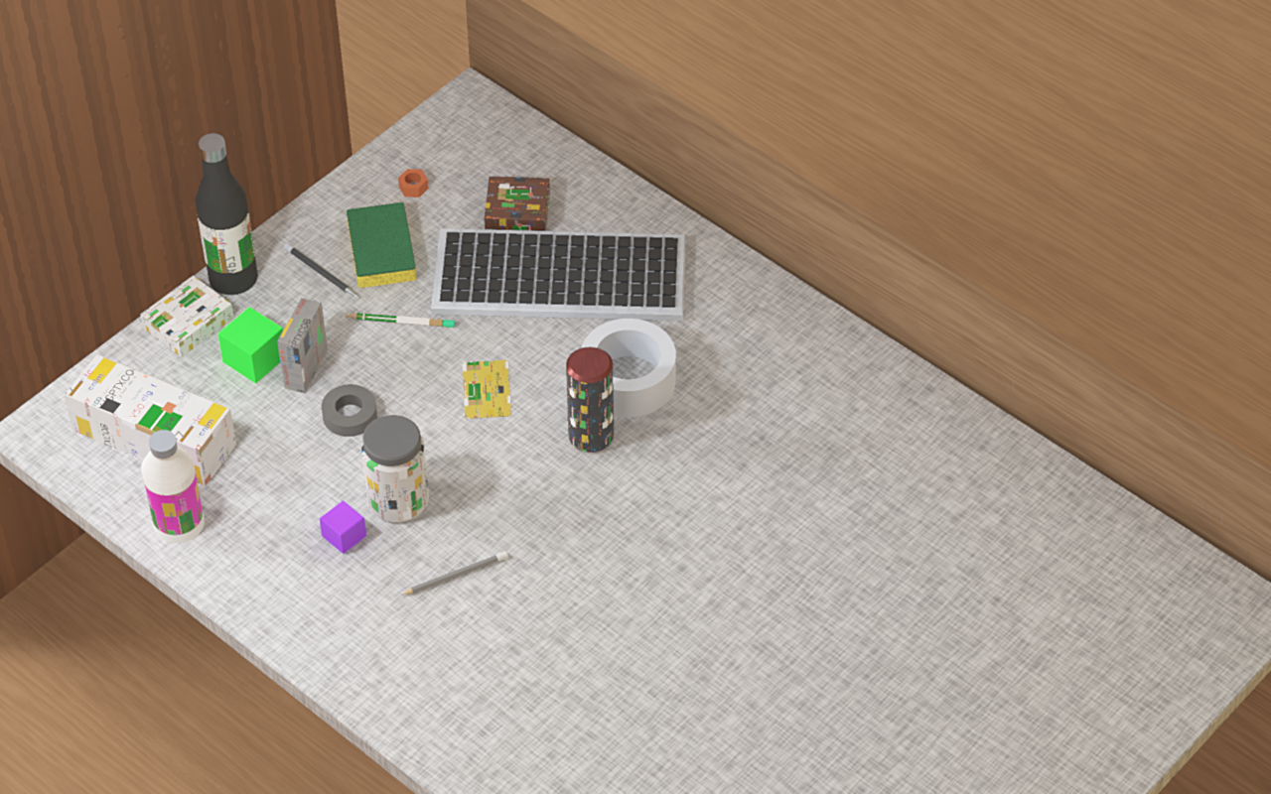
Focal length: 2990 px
estimated depth of the box seen at x=187, y=316 - 3.55m
range the spot at pixel x=938, y=435 to the box seen at x=187, y=316 - 0.90m
the can seen at x=590, y=399 distance from the spot at pixel x=447, y=66 - 1.57m
